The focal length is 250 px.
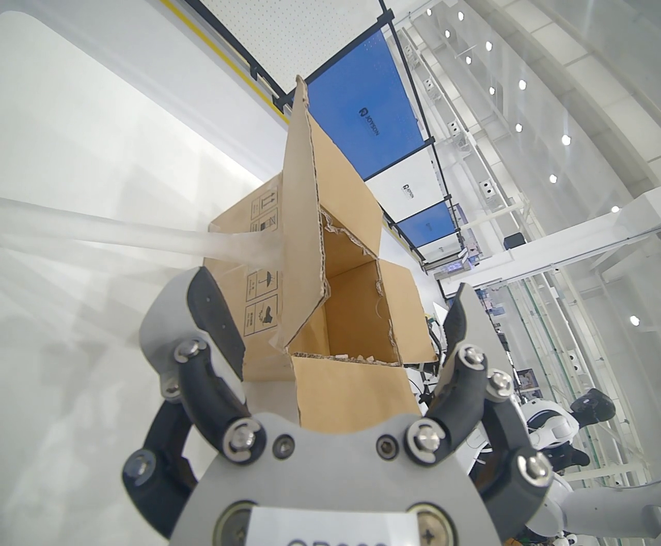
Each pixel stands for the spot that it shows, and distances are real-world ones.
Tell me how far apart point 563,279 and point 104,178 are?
9.684 meters

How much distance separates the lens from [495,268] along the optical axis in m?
6.413

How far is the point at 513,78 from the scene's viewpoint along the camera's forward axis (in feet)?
20.373

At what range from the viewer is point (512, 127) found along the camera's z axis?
681.2 centimetres

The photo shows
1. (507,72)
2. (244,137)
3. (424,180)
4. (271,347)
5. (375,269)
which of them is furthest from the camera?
(507,72)

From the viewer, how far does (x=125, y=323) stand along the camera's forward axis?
0.816 ft

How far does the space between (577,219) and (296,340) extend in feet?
28.255

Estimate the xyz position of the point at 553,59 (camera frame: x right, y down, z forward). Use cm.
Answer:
(504.5, -500.9, 510.5)

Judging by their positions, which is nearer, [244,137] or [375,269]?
[375,269]

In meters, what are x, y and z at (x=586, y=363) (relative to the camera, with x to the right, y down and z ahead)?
(7.272, 2.654, 6.681)

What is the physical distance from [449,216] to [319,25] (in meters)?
3.480

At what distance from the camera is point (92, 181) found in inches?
10.35

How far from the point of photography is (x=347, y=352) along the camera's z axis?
52.3 centimetres

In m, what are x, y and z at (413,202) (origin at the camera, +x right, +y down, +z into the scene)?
(1.169, -1.093, 3.821)

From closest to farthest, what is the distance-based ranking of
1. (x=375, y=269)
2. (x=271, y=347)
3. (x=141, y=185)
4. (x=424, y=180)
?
1. (x=271, y=347)
2. (x=141, y=185)
3. (x=375, y=269)
4. (x=424, y=180)

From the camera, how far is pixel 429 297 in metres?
5.274

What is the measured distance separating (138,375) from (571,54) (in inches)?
354.31

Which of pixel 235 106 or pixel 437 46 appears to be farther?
pixel 437 46

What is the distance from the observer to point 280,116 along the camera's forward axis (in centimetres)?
218.7

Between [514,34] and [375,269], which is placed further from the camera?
[514,34]

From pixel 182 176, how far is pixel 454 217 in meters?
4.720

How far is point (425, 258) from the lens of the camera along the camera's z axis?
588.2 cm

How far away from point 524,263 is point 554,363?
3.578m
